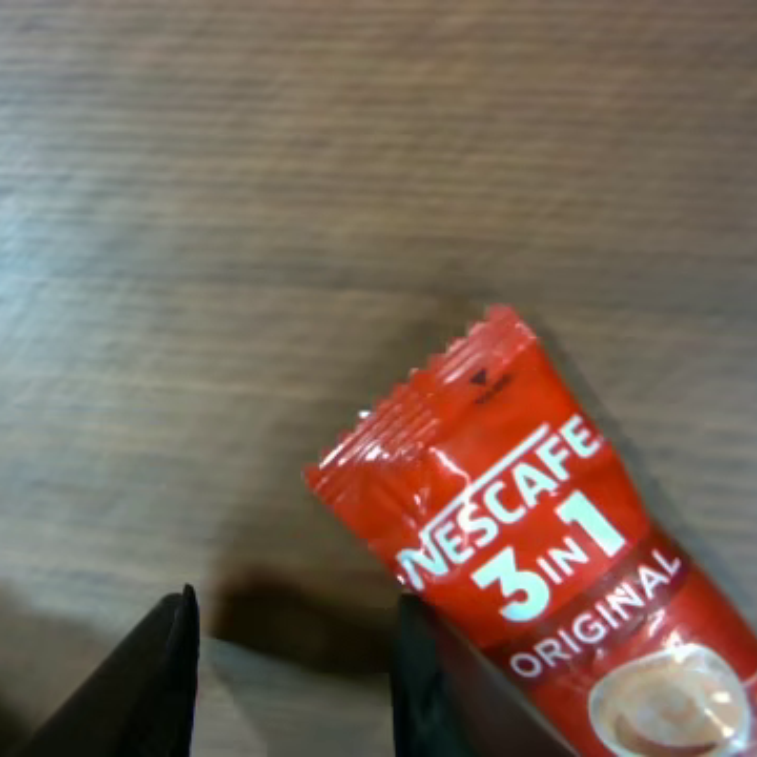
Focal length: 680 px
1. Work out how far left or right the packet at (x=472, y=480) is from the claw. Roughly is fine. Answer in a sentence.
Seen from the wrist camera, the packet at (x=472, y=480) is offset from the fingertips by 2 cm to the right.
